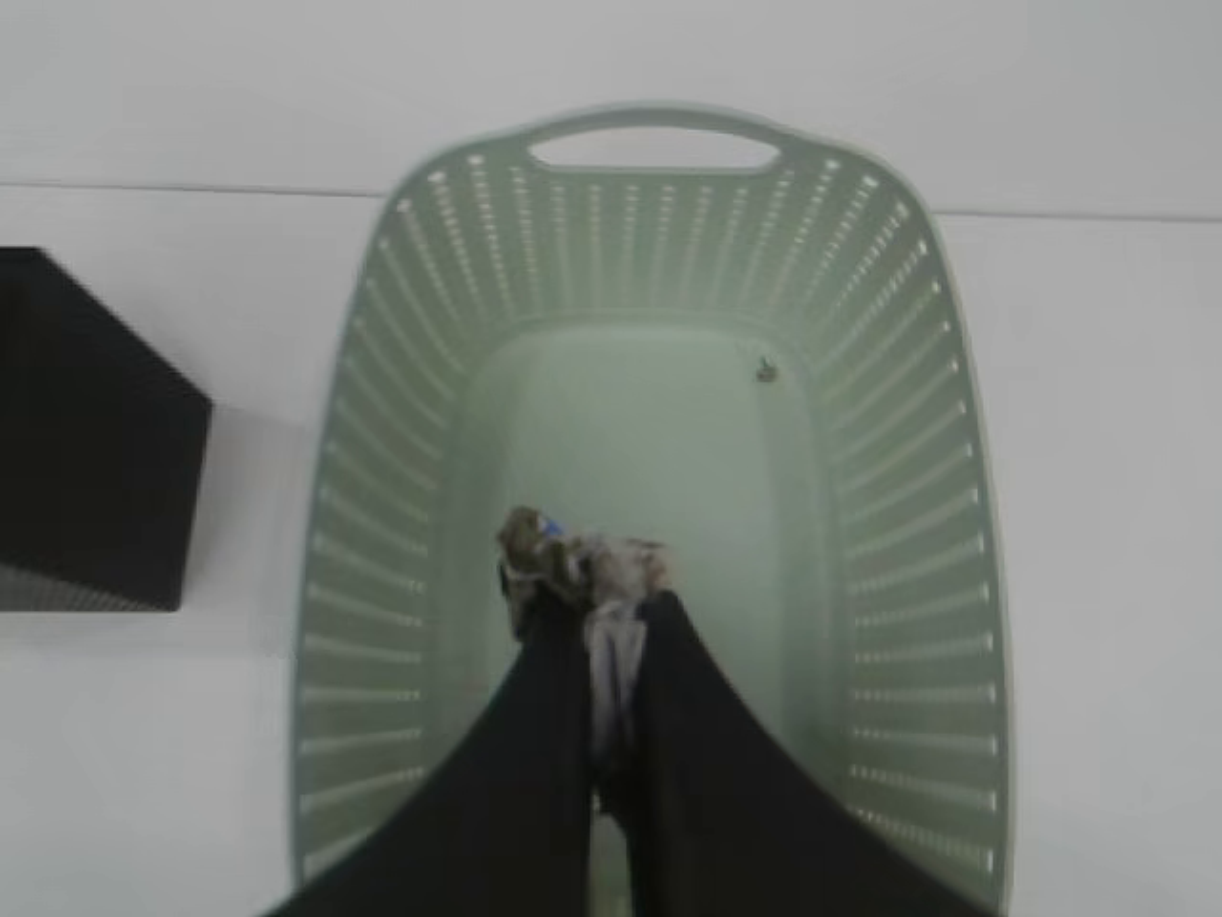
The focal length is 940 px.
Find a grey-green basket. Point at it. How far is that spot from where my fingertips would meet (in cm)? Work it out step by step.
Where the fingertips would meet: at (605, 618), depth ≈ 12.1 cm
Grey-green basket: at (384, 440), depth ≈ 25.4 cm
Ahead = object depth - fingertip depth = 25.4 - 12.1 = 13.3 cm
Right of the fingertips ≈ -6.1 cm
Down from the fingertips ≈ -2.0 cm
Straight-line distance = sqrt(ahead^2 + right^2 + down^2) = sqrt(13.3^2 + (-6.1)^2 + (-2.0)^2) = 14.8 cm
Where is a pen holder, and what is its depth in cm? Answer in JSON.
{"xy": [86, 440], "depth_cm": 23.3}
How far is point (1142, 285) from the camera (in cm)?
33.1
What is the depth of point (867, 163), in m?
0.241
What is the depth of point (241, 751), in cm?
27.8
